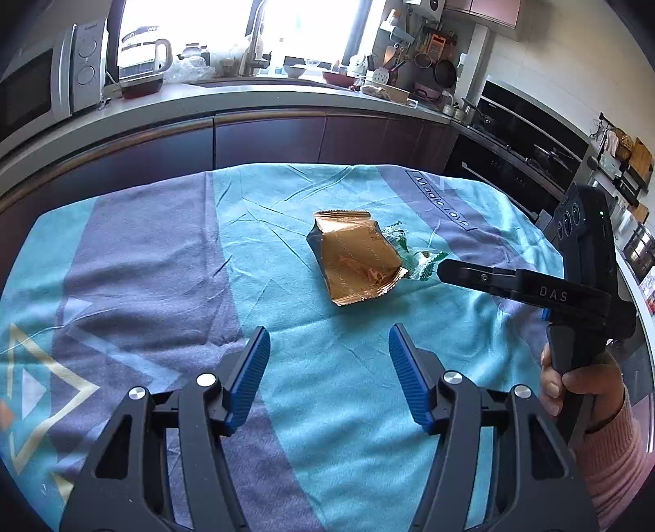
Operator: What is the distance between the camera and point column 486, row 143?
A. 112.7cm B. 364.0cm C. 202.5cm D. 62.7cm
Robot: A. 112.7cm
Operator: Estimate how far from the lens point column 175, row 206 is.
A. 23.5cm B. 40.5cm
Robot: A. 23.5cm
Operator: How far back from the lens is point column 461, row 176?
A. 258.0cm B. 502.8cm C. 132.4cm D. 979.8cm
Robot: C. 132.4cm
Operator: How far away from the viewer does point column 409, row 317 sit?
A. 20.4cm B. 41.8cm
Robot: A. 20.4cm
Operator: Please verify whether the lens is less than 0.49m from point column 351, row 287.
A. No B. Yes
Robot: B. Yes
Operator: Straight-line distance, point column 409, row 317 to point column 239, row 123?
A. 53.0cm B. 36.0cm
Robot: A. 53.0cm
